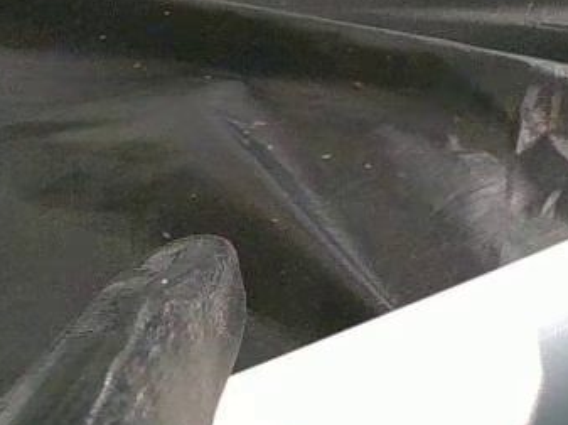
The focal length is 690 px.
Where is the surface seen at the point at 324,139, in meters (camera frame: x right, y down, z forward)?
(0.013, -0.024, 0.223)

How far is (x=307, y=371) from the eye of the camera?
0.115 m

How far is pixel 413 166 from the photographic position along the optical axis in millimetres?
208

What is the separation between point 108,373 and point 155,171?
15.3 centimetres

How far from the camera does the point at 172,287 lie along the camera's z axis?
0.271 ft

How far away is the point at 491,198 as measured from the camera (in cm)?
19.4

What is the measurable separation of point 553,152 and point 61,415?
0.596 ft

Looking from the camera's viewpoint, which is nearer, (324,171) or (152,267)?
(152,267)

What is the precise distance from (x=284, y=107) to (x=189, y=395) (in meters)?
0.169

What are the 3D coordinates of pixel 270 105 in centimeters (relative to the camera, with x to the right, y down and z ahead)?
(-0.4, -3.8, 24.3)

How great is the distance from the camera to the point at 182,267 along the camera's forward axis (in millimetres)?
89

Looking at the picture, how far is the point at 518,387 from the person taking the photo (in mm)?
111

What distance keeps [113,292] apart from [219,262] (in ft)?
0.057

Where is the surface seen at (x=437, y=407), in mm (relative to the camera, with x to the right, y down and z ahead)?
(24, 31, 108)

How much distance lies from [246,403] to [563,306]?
0.057 metres

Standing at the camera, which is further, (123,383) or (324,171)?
(324,171)

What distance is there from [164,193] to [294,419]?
114 mm

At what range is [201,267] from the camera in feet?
0.299

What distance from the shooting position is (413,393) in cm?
10.8

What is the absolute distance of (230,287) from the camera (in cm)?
9.8
